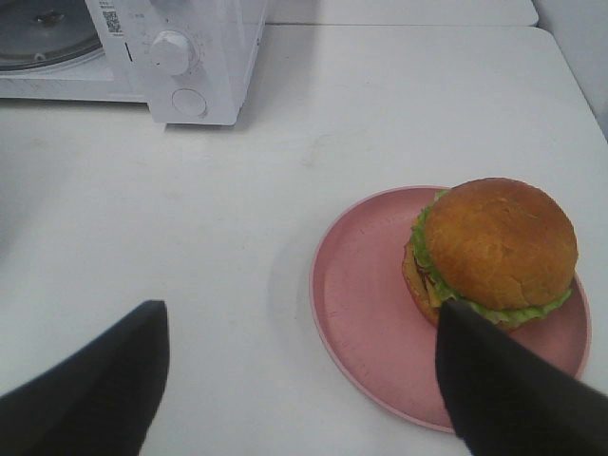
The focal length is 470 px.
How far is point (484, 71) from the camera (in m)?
0.61
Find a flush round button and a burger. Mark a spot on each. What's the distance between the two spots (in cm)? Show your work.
Flush round button: pixel (188, 102), depth ≈ 50.2 cm
Burger: pixel (490, 246), depth ≈ 31.6 cm
Gap across the image ≈ 28.1 cm
Depth gap = 50.2 - 31.6 = 18.6 cm
Total distance = sqrt(gap across the image^2 + depth gap^2) = sqrt(28.1^2 + 18.6^2) = 33.7 cm
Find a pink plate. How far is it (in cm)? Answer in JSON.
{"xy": [376, 336], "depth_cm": 37.1}
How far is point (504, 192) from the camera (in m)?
0.34
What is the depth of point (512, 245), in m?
0.31
